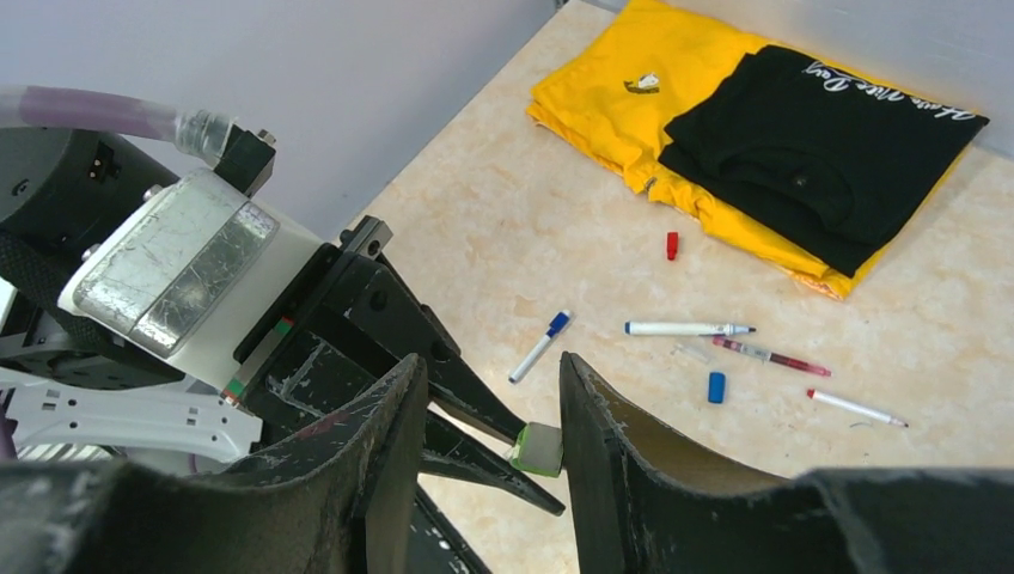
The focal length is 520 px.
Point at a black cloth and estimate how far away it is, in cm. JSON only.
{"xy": [807, 144], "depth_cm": 58.7}
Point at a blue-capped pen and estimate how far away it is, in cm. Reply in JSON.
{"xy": [561, 319], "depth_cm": 62.6}
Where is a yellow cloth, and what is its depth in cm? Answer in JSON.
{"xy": [666, 42], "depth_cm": 73.2}
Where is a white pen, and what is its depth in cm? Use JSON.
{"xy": [635, 328], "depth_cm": 59.7}
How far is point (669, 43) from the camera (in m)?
0.730
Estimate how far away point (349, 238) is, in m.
0.186
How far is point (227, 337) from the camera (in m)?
0.161
